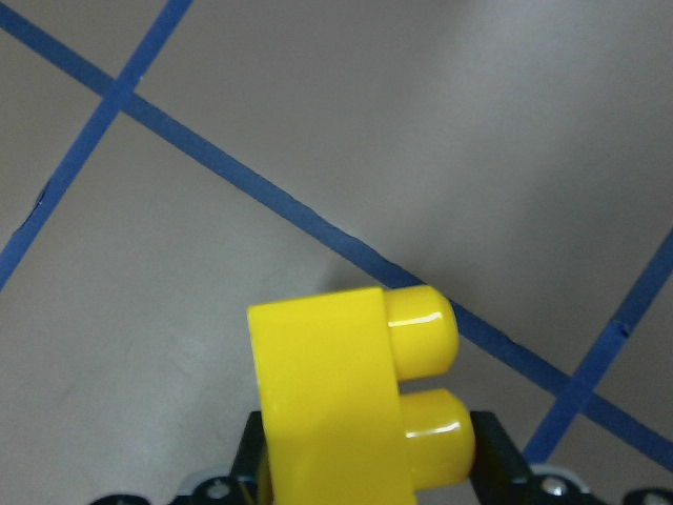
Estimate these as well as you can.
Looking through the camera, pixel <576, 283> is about 201 millimeters away.
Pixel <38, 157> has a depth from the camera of 223 millimeters.
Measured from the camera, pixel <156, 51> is 222 millimeters away.
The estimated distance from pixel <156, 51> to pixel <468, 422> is 203 millimeters.
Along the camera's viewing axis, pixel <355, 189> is 211 millimeters out.
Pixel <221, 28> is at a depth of 220 millimeters.
